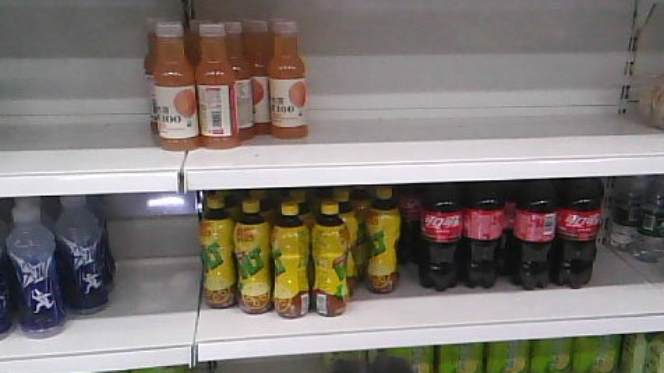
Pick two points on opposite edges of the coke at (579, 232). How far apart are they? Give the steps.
Physical size ≈ 7.6 cm
Edge pixels: (556, 230), (597, 234)
Size in the image = √((597 − 556)² + (234 − 230)²) = 41 px
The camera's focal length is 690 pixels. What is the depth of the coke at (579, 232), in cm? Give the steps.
Depth = focal length × physical size / size in the image = 690 × 7.6 / 41 = 127.9 cm
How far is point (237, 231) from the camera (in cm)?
118.5
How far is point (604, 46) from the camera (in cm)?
142.4
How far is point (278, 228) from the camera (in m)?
1.17
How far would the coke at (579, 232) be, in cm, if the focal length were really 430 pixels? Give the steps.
Depth = focal length × physical size / size in the image = 430 × 7.6 / 41 = 79.7 cm
